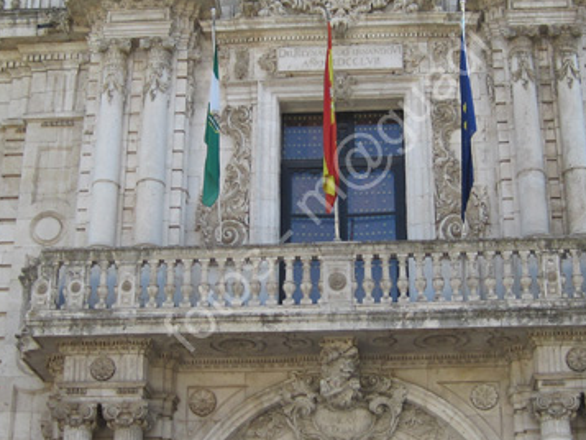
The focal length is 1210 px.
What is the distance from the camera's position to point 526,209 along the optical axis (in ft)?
52.7

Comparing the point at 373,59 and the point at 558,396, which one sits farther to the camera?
the point at 373,59

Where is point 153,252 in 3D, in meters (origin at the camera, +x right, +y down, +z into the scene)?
(-1.74, 0.40, 15.18)

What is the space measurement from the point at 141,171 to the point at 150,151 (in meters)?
0.30

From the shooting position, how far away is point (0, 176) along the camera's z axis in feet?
58.4

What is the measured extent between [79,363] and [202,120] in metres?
4.27

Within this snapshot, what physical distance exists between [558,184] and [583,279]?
80.5 inches

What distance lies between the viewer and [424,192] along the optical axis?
55.2ft

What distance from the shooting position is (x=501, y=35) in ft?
56.6

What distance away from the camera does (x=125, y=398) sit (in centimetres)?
1494

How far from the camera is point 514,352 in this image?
1515cm

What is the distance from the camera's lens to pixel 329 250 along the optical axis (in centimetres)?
1501

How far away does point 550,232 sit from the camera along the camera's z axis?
15.9 meters

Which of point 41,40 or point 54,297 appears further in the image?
point 41,40

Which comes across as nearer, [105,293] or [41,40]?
[105,293]

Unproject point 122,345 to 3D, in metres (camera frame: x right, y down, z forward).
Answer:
(-2.11, 1.55, 15.04)

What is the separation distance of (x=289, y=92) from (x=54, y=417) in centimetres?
580

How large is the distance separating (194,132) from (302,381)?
4116 millimetres

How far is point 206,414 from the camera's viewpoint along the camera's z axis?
15678 mm

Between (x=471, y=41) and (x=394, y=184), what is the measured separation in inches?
94.8

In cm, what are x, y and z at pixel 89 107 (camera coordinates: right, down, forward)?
(-296, -164, 1767)
